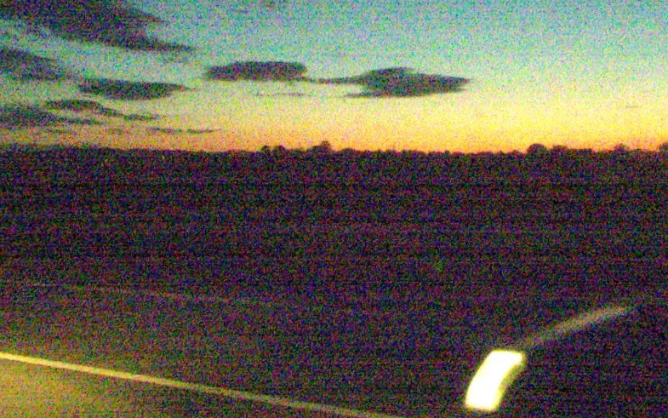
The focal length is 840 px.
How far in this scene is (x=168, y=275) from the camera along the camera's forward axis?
593 inches

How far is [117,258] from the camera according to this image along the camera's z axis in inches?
731

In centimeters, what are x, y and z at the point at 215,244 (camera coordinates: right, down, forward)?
(-245, 71, 1790)

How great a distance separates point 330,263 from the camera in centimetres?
1596

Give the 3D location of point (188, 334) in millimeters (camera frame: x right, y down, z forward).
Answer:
(-1510, 1263, 8961)

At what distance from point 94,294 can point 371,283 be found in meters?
4.15

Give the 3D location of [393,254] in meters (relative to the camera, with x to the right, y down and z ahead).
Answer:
(1.12, 0.82, 15.61)

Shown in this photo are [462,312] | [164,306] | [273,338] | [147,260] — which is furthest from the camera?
[147,260]

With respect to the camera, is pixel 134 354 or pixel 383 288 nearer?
pixel 134 354

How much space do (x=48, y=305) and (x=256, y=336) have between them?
13.3ft

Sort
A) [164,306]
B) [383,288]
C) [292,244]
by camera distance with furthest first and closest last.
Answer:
[292,244], [383,288], [164,306]

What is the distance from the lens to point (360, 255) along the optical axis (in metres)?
16.8

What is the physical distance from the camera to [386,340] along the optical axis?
8450mm

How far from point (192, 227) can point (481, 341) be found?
11.3 m

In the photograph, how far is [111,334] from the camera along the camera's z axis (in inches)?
356

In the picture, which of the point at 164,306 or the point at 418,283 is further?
the point at 418,283

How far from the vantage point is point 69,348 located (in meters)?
8.33

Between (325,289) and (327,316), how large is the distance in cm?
269

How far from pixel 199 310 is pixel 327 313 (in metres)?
1.66

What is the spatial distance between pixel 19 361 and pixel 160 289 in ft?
17.9

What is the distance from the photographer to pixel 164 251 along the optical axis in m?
18.9

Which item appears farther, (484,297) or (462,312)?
(484,297)

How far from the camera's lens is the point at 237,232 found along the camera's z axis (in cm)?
1792
